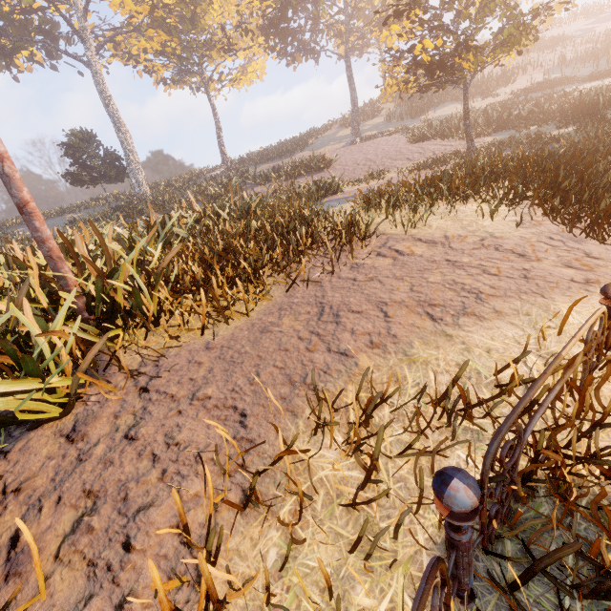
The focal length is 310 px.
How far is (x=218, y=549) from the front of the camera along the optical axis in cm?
138

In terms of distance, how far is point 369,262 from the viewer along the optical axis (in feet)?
13.0

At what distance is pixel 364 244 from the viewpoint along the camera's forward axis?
15.0 feet

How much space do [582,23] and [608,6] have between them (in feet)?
20.9

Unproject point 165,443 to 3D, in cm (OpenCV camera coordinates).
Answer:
(-97, 96, 213)

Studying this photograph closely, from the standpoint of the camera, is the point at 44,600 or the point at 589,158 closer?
the point at 44,600

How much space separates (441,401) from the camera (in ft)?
6.50

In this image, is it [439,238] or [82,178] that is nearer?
[439,238]

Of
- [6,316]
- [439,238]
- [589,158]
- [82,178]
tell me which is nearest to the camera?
[6,316]

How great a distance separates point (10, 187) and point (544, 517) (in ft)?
15.8

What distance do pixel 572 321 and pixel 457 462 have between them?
1624 mm

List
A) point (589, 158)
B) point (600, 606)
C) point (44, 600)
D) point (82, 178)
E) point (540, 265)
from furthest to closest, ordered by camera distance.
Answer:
point (82, 178) > point (589, 158) > point (540, 265) > point (44, 600) > point (600, 606)

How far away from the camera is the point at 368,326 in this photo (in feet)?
8.82

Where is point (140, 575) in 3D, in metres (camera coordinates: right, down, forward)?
(-0.81, 1.33, 1.51)

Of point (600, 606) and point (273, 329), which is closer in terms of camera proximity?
point (600, 606)

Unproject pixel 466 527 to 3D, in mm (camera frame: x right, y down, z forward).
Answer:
(612, 844, 1162)

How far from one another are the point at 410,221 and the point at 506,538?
434 cm

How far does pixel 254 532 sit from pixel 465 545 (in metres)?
1.03

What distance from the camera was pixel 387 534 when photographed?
61.3 inches

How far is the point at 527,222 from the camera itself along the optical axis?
446 cm

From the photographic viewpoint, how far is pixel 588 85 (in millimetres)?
19594

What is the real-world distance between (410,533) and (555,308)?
2236 mm

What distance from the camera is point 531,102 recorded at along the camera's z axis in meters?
20.3
